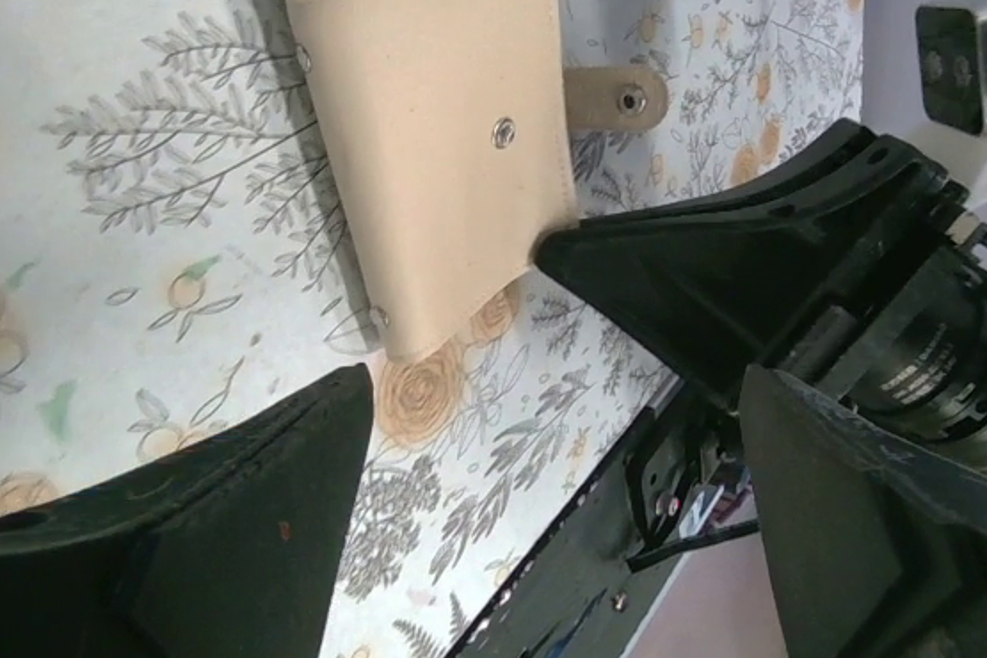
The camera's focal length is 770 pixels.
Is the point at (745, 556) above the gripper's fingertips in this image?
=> No
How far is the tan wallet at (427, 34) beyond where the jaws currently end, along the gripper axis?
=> 90 mm
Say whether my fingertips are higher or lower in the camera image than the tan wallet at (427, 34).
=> Lower
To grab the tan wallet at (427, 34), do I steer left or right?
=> Left
